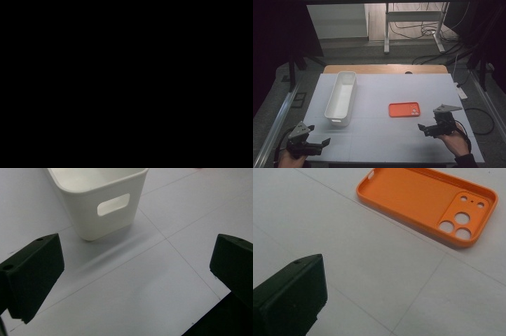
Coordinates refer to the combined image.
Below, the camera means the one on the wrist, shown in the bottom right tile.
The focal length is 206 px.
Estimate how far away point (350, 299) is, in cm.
19.7
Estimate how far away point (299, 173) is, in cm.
28.3
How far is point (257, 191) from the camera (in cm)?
27.5
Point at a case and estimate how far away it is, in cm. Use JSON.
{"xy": [427, 199], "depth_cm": 24.1}
